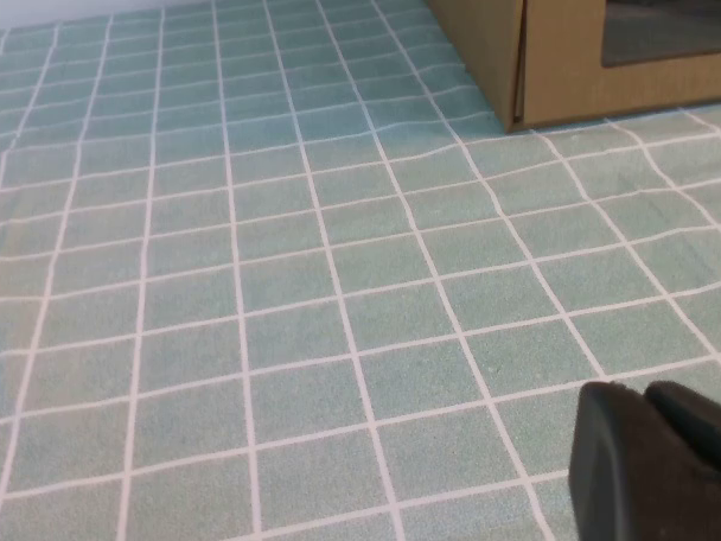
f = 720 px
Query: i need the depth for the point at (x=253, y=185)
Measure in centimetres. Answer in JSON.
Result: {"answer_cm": 47.7}
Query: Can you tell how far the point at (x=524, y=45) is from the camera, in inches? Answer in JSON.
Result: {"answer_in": 17.8}
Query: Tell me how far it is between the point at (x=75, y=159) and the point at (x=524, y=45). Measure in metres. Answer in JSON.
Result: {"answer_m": 0.326}
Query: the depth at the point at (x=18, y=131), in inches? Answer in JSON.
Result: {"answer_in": 23.0}
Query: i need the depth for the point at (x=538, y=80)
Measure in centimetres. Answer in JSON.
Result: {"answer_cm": 46.6}
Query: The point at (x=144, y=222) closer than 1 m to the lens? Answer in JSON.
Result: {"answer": true}
